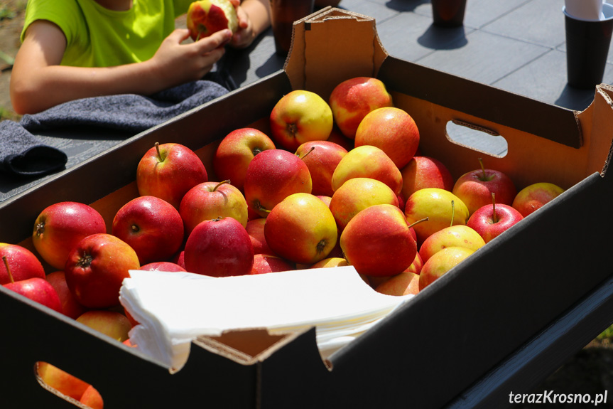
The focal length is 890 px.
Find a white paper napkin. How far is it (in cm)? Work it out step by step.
Position in the image: (249, 306)
Opposite edges: (128, 311), (411, 296)
Apparent span = sqrt((411 - 128)**2 + (311 - 296)**2) = 283 px
Real span ~ 26.0 cm
Depth = focal length * real span / apparent span = 890 * 26.0 / 283 = 81.8 cm
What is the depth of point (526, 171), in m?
1.108
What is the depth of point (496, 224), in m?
1.006
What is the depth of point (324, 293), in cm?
84.2
